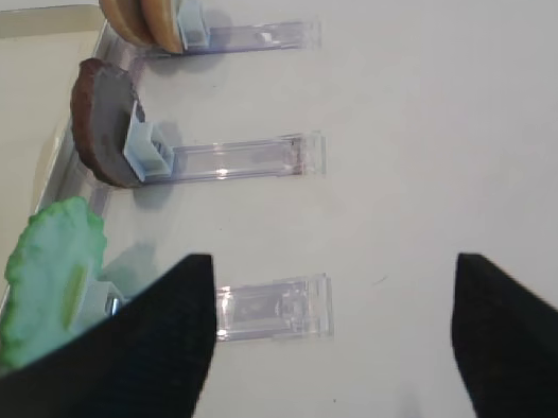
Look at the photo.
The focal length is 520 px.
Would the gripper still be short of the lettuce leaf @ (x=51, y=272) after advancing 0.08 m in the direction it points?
yes

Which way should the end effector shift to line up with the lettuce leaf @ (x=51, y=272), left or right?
left

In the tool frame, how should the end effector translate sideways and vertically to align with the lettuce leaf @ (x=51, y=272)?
left by 0.149 m and down by 0.079 m

